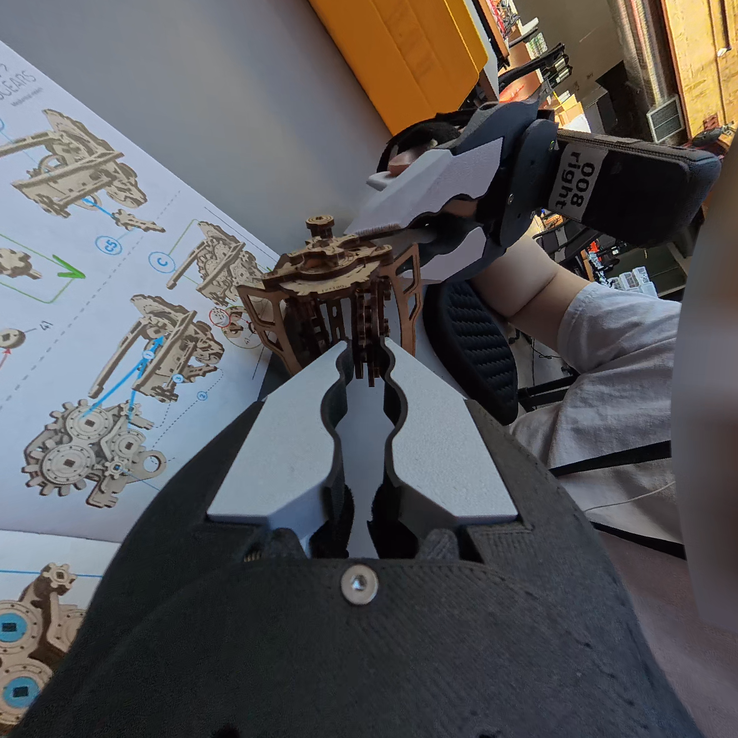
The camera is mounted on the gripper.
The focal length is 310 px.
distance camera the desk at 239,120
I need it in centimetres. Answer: The depth is 19.4 cm.
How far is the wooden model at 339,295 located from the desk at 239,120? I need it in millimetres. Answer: I get 163 mm.
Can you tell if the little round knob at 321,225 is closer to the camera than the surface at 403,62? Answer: yes
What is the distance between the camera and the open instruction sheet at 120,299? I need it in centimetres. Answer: Somewhere near 12.0 cm.
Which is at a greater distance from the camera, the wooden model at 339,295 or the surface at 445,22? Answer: The farther one is the surface at 445,22.
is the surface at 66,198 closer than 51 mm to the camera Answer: no
